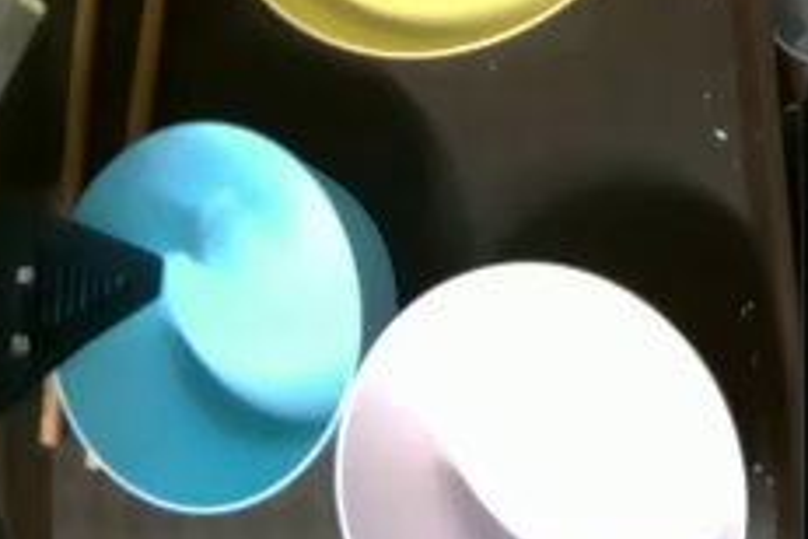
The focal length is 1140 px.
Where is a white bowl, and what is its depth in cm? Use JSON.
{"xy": [540, 467], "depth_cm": 35.0}
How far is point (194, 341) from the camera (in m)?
0.402
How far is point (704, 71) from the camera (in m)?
0.347
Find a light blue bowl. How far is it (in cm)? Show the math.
Position in the image: (204, 390)
Edges: (123, 485), (287, 157)
Span in the image = sqrt((287 - 123)**2 + (485 - 157)**2) = 367 px
True span ~ 11.7 cm
Depth = focal length * true span / span in the image = 1140 * 11.7 / 367 = 36.3 cm
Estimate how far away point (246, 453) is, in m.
0.373
